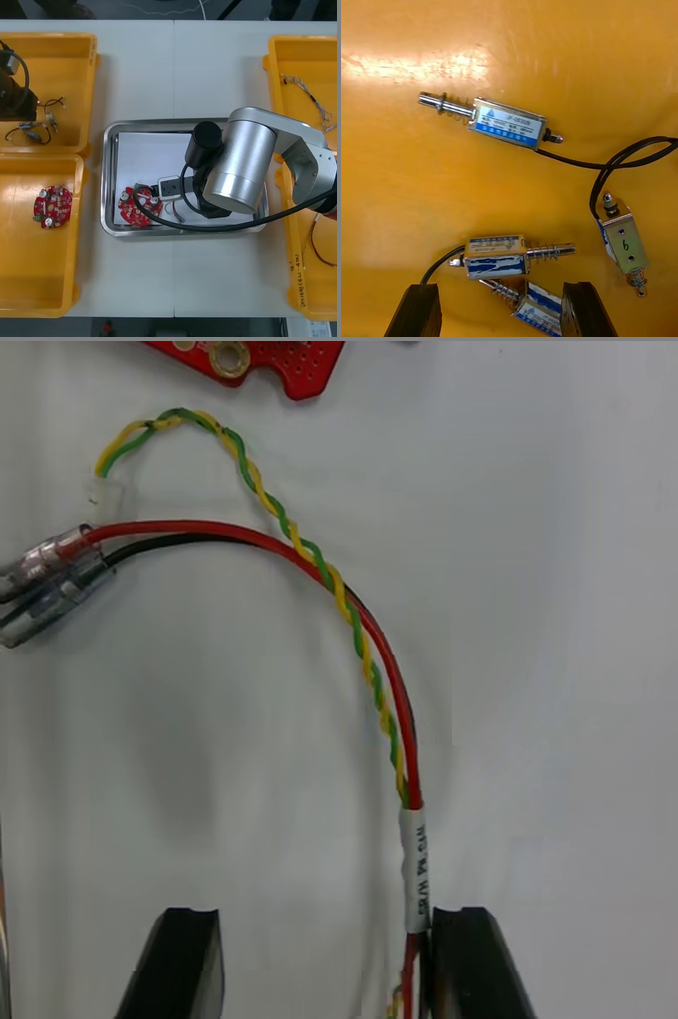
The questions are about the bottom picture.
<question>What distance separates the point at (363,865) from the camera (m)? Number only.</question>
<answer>0.121</answer>
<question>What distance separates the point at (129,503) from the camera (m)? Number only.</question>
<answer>0.091</answer>
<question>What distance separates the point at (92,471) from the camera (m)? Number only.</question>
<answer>0.089</answer>
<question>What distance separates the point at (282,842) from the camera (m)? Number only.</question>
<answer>0.117</answer>
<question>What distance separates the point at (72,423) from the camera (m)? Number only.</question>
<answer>0.086</answer>
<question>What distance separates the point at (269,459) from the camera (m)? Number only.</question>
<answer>0.090</answer>
